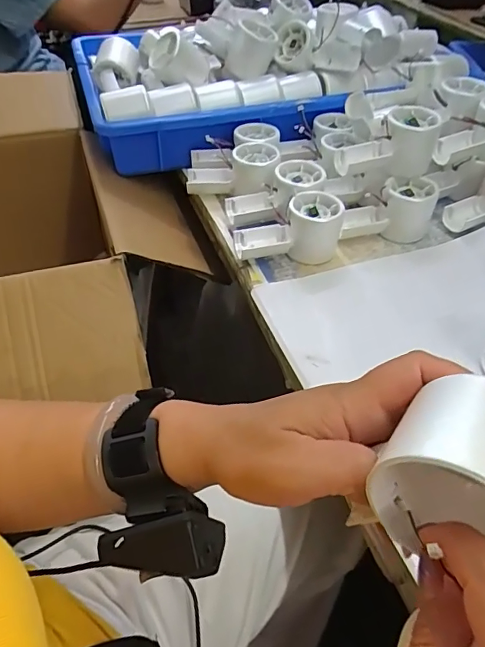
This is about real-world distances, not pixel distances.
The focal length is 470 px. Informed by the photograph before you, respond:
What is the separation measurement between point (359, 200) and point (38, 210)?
471 millimetres

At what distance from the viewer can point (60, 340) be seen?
0.46 metres

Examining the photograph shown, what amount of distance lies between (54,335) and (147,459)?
25.6 cm

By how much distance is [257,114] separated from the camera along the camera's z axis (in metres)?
0.61

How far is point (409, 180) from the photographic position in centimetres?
53.7

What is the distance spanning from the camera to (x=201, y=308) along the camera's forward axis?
111.5 cm

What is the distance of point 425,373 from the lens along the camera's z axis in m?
0.20

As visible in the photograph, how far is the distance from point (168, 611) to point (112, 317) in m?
0.27

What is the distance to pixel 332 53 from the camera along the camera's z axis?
64.6 centimetres

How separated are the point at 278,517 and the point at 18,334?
11.91 inches

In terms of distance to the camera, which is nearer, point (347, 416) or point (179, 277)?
point (347, 416)

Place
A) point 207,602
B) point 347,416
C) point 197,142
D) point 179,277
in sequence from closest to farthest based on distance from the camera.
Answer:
point 347,416 → point 207,602 → point 197,142 → point 179,277

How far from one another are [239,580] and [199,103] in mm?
553

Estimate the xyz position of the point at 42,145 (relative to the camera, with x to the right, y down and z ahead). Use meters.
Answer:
(-0.289, -0.258, 0.681)

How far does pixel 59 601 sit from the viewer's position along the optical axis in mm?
332

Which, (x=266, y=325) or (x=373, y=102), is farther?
(x=373, y=102)

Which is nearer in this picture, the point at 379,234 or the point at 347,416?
the point at 347,416

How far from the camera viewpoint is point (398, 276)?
493 mm

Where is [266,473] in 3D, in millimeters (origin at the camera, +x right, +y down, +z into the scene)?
(10, 64, 199)

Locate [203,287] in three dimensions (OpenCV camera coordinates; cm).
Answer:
(-9.3, -8.4, 110.8)

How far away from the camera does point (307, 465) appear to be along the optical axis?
193 mm

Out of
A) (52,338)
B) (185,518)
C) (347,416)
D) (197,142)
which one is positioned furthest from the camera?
(197,142)

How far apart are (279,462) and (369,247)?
39.0 cm
